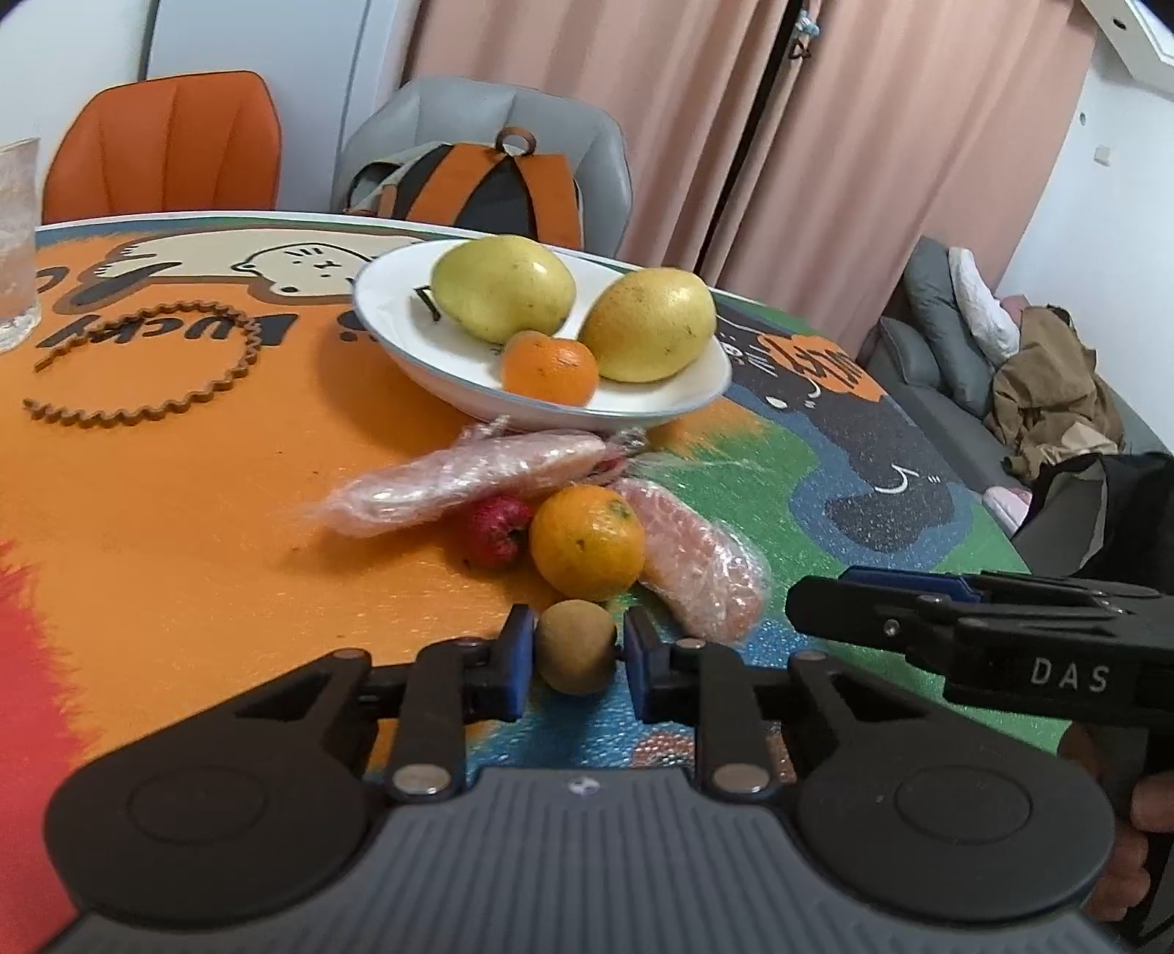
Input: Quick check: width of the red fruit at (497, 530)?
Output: 2.2 centimetres.
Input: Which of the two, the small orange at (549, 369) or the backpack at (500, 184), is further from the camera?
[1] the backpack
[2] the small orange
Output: 1
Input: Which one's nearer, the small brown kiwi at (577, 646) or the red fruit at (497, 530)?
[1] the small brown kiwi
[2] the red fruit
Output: 1
